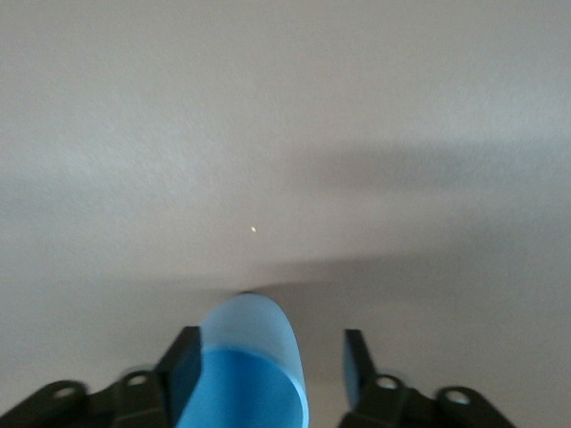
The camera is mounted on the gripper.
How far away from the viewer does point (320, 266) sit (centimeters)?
About 27.2 centimeters.
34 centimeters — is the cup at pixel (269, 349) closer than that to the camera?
Yes.
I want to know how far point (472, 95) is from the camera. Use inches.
About 10.1 inches.
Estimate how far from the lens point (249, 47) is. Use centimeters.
About 25.4 centimeters.
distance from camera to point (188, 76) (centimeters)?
About 25.7 centimeters.
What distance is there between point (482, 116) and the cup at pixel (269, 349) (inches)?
About 8.4 inches.
